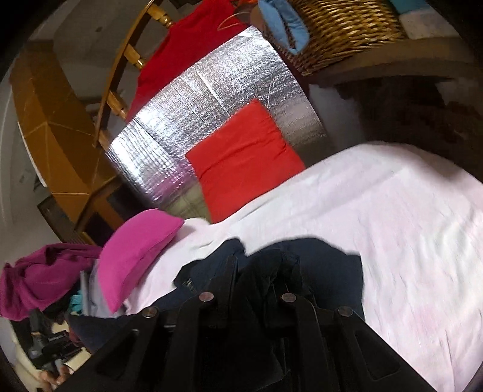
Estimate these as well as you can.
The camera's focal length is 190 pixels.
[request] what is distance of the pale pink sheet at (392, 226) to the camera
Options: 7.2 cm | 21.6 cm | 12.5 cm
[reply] 21.6 cm
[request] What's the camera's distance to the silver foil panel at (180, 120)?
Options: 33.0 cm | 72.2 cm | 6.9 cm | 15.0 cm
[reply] 72.2 cm
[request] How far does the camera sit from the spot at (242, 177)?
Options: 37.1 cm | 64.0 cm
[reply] 64.0 cm
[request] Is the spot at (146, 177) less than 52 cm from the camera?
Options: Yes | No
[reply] No
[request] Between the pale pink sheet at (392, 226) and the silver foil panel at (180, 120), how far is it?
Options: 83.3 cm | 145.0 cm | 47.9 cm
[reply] 83.3 cm
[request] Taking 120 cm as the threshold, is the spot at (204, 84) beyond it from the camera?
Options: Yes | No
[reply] No
